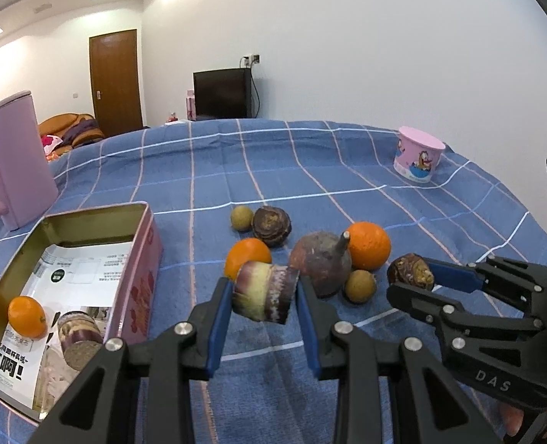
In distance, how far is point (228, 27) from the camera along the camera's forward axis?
1.411 m

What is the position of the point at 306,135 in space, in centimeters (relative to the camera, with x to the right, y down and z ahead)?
(6.1, -16.0, 41.0)

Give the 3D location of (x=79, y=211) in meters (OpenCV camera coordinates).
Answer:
(-0.194, -0.012, 0.176)

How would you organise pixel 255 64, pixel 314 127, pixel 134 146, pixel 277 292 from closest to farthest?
1. pixel 277 292
2. pixel 134 146
3. pixel 314 127
4. pixel 255 64

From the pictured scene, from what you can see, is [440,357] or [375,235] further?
[375,235]

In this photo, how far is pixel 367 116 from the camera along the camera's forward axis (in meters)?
1.056

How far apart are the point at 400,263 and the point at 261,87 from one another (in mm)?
1677

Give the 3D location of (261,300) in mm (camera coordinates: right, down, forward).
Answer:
(-5, 38, 109)

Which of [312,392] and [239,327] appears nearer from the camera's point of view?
[312,392]

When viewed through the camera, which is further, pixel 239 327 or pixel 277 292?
pixel 239 327

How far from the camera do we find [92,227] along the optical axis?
0.190 m

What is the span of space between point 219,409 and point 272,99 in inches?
65.96

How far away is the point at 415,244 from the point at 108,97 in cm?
443.0

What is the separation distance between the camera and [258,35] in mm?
1277

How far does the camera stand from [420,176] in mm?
375

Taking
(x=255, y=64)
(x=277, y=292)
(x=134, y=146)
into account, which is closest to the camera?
(x=277, y=292)

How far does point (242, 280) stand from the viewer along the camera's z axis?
0.115 meters

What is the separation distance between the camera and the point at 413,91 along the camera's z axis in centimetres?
81.2

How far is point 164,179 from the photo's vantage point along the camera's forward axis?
12.99 inches

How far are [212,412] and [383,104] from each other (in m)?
1.243

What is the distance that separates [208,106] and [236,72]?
1.598 ft

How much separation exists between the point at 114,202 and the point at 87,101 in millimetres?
4079

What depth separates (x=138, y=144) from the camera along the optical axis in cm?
34.9
